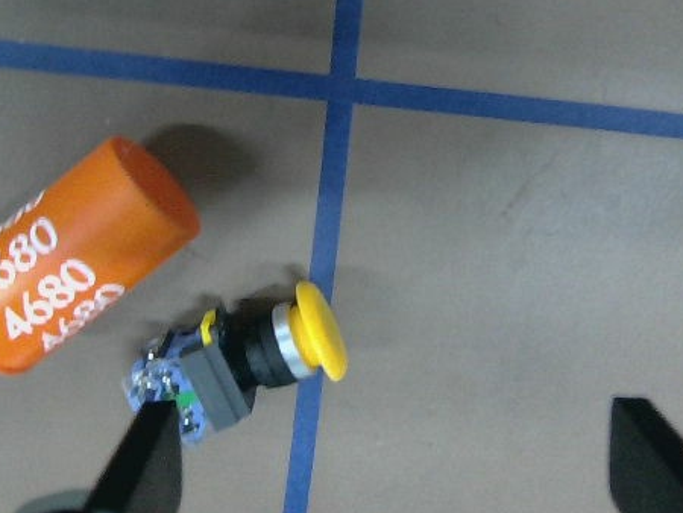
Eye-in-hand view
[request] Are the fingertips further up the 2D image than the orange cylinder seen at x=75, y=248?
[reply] No.
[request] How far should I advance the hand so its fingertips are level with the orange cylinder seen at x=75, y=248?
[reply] 2.6 in forward.
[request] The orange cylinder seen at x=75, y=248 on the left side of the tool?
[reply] yes
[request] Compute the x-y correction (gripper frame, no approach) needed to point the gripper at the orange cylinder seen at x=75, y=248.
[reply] 3.9 in left, 0.8 in up.
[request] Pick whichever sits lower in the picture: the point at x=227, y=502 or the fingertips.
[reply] The point at x=227, y=502.
